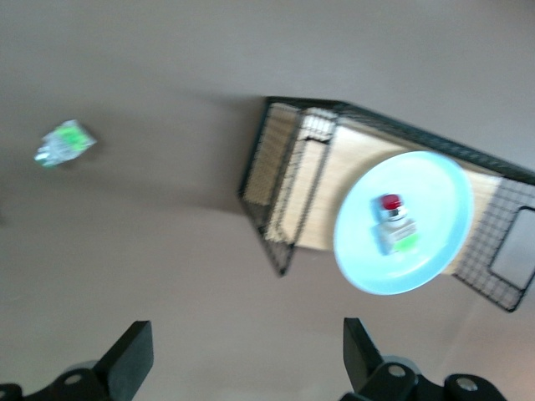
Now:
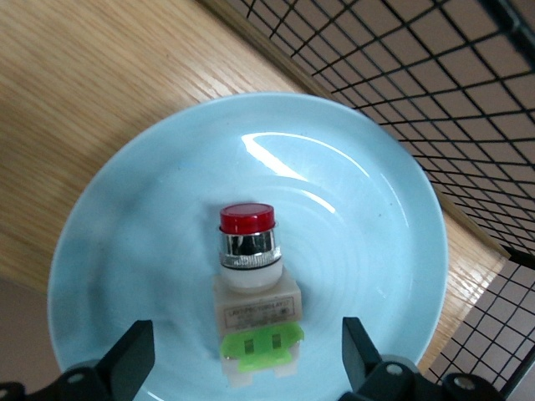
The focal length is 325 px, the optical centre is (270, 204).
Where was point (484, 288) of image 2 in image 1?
[492, 194]
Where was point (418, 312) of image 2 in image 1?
[461, 215]
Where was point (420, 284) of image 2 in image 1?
[460, 203]
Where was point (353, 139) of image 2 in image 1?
[421, 158]
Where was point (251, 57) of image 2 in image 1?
[375, 141]
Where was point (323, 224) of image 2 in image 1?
[414, 192]
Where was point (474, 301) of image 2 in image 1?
[488, 201]
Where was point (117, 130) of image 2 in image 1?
[335, 185]
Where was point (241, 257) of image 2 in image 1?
[394, 217]
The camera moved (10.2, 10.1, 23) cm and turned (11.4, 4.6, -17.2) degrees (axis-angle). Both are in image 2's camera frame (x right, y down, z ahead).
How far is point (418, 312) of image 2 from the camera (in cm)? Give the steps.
Match in image 1: (461, 215)
Lens distortion: small
With the camera's turn undone = (461, 215) rotated by (-11.4, -4.6, 17.2) degrees = (414, 331)
Disparity in y = 331 − 312 = 19 px
Pixels from centre = 331 − 204 = 127 px
Depth = (focal length × move down − pixels from centre × move ahead) / disparity = (325 × 10.1 − 127 × 23) / 19 = (3282.5 − 2921) / 19 = 361.5 / 19 = 19.0 cm
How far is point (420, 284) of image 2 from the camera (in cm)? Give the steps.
Match in image 1: (460, 203)
Lens distortion: small
With the camera's turn undone = (460, 203) rotated by (-11.4, -4.6, 17.2) degrees = (415, 319)
Disparity in y = 319 − 284 = 35 px
Pixels from centre = 319 − 204 = 115 px
Depth = (focal length × move down − pixels from centre × move ahead) / disparity = (325 × 10.1 − 115 × 23) / 35 = (3282.5 − 2645) / 35 = 637.5 / 35 = 18.2 cm
